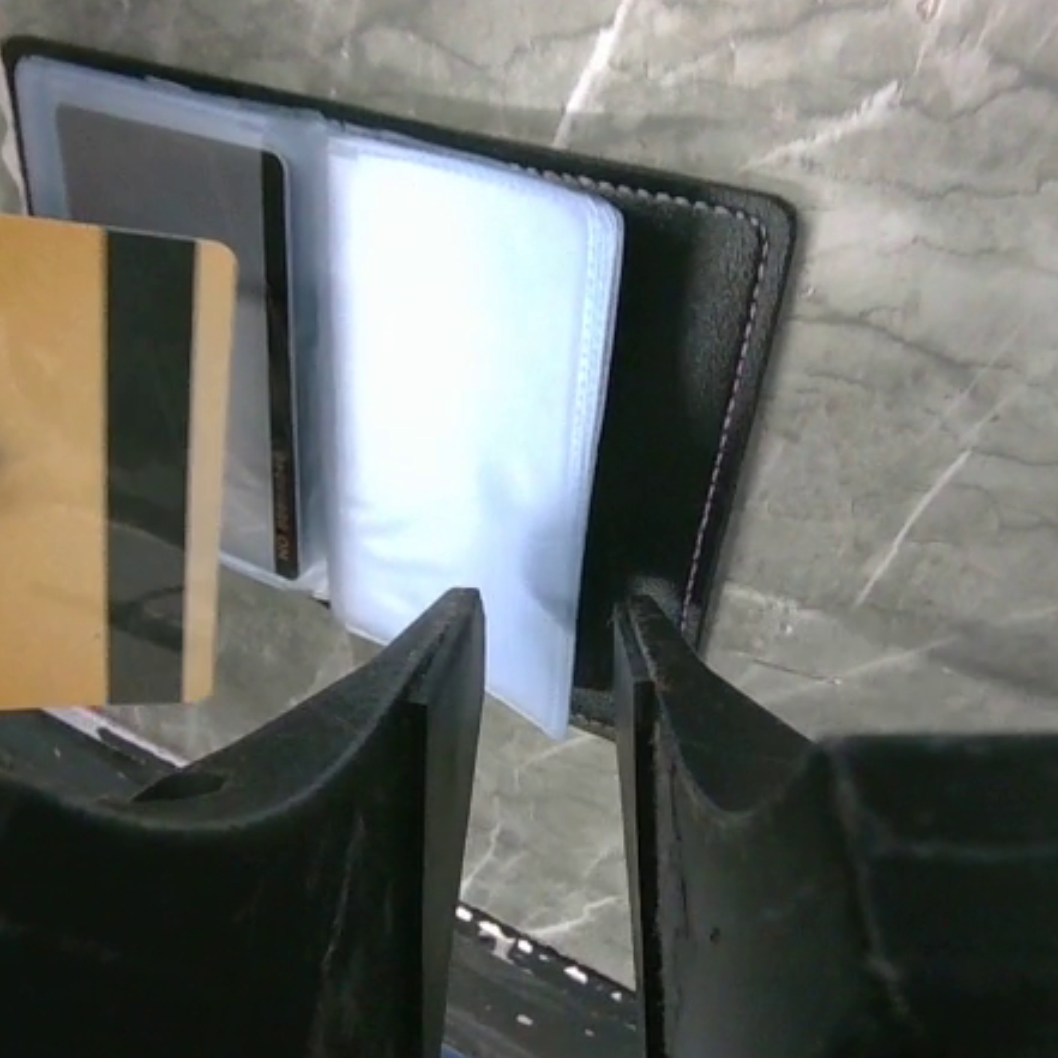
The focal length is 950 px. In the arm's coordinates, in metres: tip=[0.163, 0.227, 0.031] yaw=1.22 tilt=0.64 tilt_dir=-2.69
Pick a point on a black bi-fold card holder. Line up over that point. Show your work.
Black bi-fold card holder: pixel (701, 250)
Going straight down, the gripper lands at: (613, 556)
Error right in the image ≈ 0.012 m
Error up in the image ≈ 0.052 m
Image right, in the arm's axes = (cos(yaw), sin(yaw)) = (cos(1.22), sin(1.22)) = (0.344, 0.939)
Image up, in the arm's axes = (-sin(yaw), cos(yaw)) = (-0.939, 0.344)
Move = error right * image right + error up * image up = 0.012 * (0.344, 0.939) + 0.052 * (-0.939, 0.344) = (-0.045, 0.029) m
Target = tip + move = (0.163, 0.227) + (-0.045, 0.029) = (0.118, 0.256) m
Length of the move = sqrt((-0.045)^2 + 0.029^2) = 0.054 m
Lined up to begin with (within 0.02 m)? 0.054 >= 0.02, so no
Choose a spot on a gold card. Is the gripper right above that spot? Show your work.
Gold card: pixel (63, 349)
Going straight down, the gripper lands at: (613, 556)
Error right in the image ≈ -0.069 m
Error up in the image ≈ 0.039 m
Image right, in the arm's axes = (cos(yaw), sin(yaw)) = (cos(1.22), sin(1.22)) = (0.344, 0.939)
Image up, in the arm's axes = (-sin(yaw), cos(yaw)) = (-0.939, 0.344)
Move = error right * image right + error up * image up = -0.069 * (0.344, 0.939) + 0.039 * (-0.939, 0.344) = (-0.060, -0.051) m
Target = tip + move = (0.163, 0.227) + (-0.060, -0.051) = (0.103, 0.176) m
Length of the move = sqrt((-0.060)^2 + (-0.051)^2) = 0.079 m
Lined up (within 0.02 m)? 0.079 >= 0.02, so no
